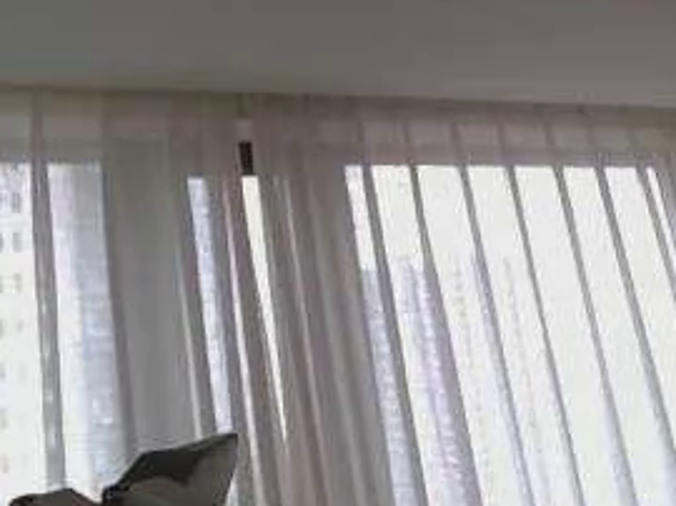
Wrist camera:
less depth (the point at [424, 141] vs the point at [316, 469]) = the point at [316, 469]
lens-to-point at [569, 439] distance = 286 cm
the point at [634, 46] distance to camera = 263 cm
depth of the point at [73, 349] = 248 cm
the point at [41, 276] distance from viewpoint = 250 cm
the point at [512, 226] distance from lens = 304 cm
